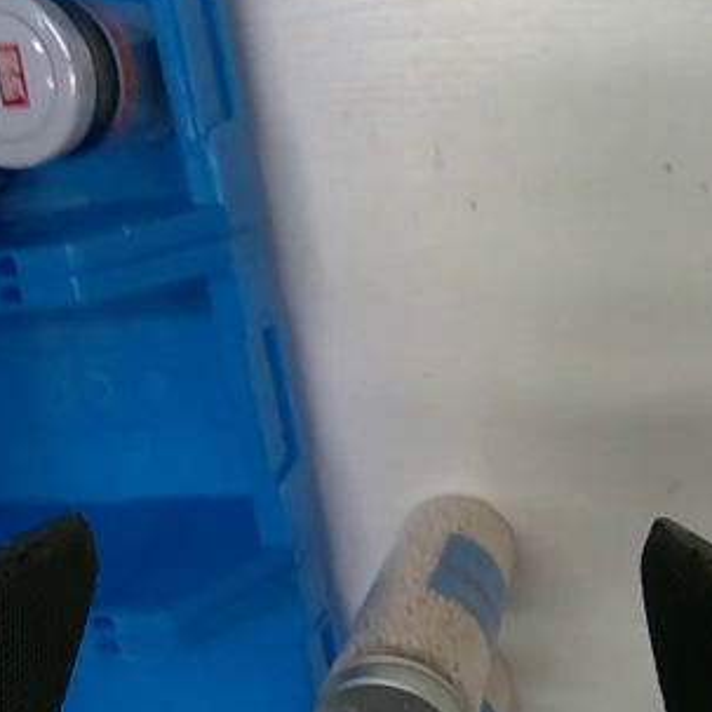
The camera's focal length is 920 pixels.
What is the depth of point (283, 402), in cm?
40.8
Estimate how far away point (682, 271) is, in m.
0.389
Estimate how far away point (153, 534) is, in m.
0.450
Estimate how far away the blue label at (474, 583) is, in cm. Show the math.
True span ≈ 3.5 cm
Opposite edges: (442, 555), (502, 607)
Span in pixels = √((502 − 442)² + (607 − 555)²) = 79 px
Distance = focal length × true span ÷ span in pixels = 920 × 3.5 ÷ 79 = 40.8 cm
